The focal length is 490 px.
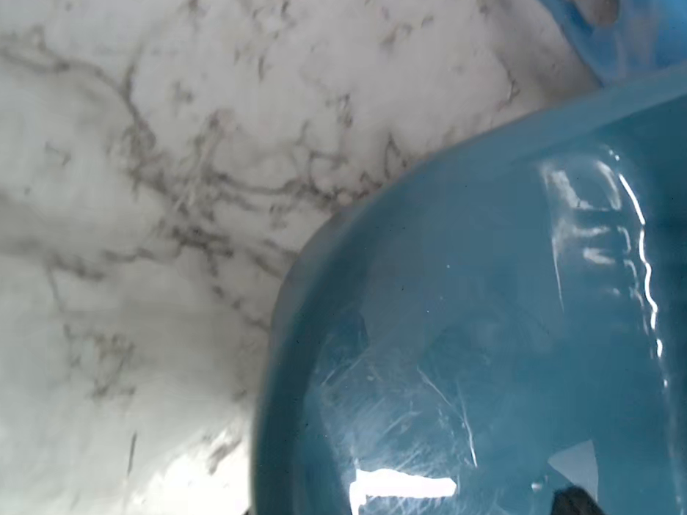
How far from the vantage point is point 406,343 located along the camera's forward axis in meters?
0.14

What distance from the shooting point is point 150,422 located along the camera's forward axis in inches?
5.12

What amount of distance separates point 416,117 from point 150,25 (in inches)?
2.74

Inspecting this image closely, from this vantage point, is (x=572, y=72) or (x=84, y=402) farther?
(x=572, y=72)

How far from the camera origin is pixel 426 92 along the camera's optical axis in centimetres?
13.9

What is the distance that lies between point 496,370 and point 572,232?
0.158ft

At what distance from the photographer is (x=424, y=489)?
0.481 feet

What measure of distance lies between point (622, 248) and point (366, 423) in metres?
0.10

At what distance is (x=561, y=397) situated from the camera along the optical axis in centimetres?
15.7

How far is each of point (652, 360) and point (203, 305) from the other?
0.502 feet

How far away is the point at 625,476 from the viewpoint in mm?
170

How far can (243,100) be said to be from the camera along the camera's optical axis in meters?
0.13

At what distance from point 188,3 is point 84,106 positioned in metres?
0.03

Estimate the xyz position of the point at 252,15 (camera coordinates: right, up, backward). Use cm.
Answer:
(-2.1, 5.6, -12.3)

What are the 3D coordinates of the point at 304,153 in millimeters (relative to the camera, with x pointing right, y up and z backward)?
(-9, 26, -132)

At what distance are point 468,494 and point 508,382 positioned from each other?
0.03 m

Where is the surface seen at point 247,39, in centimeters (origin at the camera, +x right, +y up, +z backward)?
(-2.3, 5.0, -12.4)

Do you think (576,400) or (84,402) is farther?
(576,400)

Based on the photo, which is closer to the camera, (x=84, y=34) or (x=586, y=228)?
(x=84, y=34)

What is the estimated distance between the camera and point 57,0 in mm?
112

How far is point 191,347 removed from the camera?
0.13 m

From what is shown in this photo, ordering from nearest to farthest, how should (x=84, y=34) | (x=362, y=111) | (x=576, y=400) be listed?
(x=84, y=34) < (x=362, y=111) < (x=576, y=400)

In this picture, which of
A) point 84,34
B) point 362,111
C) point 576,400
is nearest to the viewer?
point 84,34
